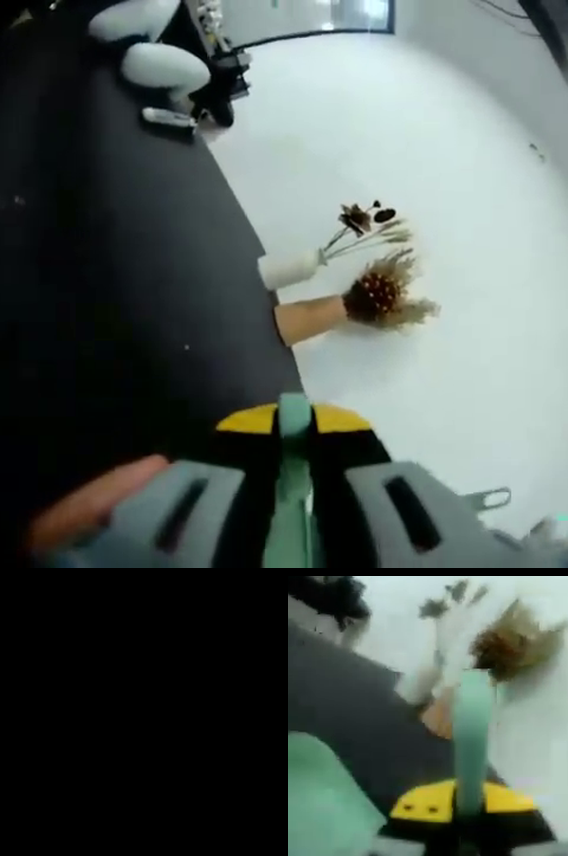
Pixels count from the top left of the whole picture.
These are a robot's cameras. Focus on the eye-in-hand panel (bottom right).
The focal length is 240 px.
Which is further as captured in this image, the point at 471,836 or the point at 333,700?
the point at 333,700

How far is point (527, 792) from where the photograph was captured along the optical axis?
1.557ft

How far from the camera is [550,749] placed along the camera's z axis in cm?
45.6

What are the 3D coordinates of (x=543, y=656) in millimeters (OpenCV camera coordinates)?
(236, -117, 433)

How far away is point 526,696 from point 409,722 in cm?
27.4

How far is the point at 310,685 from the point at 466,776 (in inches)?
13.19

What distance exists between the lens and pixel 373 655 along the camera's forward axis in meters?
1.047

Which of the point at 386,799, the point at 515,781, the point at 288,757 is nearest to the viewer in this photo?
the point at 288,757

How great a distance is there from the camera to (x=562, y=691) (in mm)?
455

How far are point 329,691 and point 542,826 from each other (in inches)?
14.42

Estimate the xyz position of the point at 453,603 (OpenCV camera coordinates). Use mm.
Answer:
(51, -245, 476)

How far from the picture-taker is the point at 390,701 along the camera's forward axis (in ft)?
1.624

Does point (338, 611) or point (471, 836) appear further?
point (338, 611)

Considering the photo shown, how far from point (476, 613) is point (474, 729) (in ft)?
2.280

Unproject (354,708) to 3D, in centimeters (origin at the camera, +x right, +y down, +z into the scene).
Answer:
(-12.4, -0.9, 38.4)

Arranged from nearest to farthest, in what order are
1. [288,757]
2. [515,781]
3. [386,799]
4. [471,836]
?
[471,836], [288,757], [386,799], [515,781]

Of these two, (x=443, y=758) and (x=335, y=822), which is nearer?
(x=335, y=822)

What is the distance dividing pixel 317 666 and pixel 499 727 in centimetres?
42.2

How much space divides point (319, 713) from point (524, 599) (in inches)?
22.81

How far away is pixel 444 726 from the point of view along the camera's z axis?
492 millimetres

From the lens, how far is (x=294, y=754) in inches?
7.55

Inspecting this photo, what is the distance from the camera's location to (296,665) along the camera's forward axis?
35.1cm

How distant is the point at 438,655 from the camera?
53.1 centimetres
